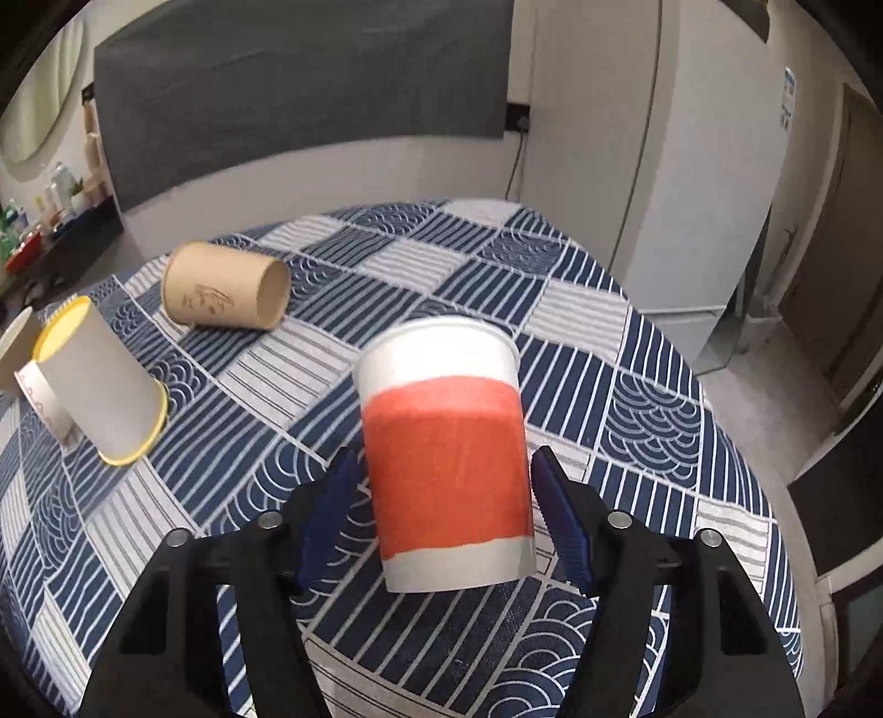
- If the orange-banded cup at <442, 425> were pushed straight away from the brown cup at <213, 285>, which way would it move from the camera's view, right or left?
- Right.
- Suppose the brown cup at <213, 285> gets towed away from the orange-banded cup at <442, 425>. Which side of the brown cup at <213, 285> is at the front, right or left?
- Left.
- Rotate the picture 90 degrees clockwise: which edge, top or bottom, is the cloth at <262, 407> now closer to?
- Top.
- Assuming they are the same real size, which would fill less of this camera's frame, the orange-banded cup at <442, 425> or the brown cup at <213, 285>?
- The brown cup.
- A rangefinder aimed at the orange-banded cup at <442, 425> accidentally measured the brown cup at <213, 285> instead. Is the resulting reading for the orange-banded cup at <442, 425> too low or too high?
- Too high.
